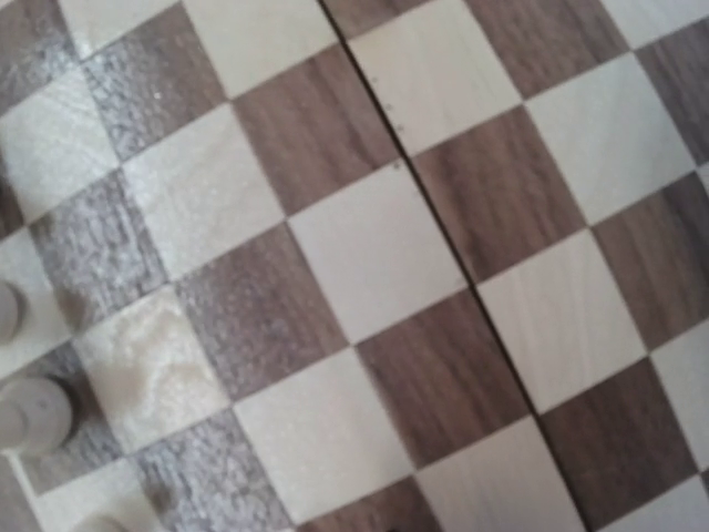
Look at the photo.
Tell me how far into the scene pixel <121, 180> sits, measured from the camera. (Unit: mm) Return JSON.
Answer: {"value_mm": 126}
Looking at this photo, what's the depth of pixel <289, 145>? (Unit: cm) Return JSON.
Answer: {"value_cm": 12.3}
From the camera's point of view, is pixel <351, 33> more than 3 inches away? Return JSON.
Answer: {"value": true}
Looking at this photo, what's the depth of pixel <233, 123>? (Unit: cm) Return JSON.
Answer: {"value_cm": 12.4}
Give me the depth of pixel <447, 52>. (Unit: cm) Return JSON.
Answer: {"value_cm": 12.0}
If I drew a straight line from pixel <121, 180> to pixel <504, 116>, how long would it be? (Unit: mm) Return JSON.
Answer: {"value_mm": 88}
